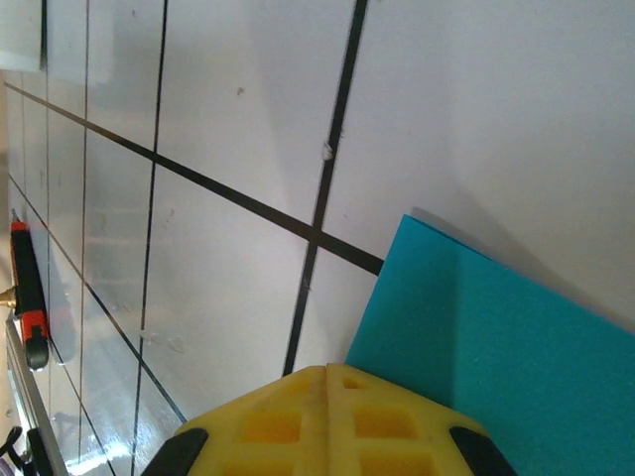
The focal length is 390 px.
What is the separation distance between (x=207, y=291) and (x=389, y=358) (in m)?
0.081

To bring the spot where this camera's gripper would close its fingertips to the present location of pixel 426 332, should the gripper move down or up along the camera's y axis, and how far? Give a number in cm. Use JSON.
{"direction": "up", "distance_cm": 1.8}

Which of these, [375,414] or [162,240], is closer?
[375,414]

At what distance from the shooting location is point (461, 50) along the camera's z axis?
0.069 metres

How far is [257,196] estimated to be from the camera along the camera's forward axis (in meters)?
0.115

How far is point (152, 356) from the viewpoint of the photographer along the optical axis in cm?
18.2

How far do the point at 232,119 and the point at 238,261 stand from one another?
44 mm

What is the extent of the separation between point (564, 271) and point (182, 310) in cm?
13.5

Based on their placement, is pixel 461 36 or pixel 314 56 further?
pixel 314 56

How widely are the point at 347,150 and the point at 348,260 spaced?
25 mm

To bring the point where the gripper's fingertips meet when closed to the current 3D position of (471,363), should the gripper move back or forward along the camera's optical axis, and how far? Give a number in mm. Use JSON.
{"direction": "back", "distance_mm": 26}

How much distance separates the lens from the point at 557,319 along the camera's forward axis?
5.8 centimetres

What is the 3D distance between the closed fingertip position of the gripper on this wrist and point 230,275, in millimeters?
52

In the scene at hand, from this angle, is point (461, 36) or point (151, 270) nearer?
point (461, 36)

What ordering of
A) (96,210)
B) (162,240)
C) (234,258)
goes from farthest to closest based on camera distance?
(96,210) > (162,240) > (234,258)

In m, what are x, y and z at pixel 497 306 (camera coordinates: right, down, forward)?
(0.029, 0.011, 0.064)

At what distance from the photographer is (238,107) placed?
0.118 m

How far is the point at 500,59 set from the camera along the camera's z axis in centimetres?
6.4

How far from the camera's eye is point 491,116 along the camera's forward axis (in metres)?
0.066

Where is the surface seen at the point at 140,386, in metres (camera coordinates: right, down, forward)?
(-0.089, 0.073, 0.196)

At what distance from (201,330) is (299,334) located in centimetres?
5.5

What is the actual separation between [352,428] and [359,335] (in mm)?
24

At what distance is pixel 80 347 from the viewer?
27.7 centimetres

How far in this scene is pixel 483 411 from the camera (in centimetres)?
6.6

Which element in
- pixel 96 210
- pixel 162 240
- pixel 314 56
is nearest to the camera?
pixel 314 56

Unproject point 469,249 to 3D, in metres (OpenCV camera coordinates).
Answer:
(0.026, 0.001, 0.068)

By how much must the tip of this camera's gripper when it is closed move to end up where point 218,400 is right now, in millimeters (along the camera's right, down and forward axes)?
(-37, 22, 47)
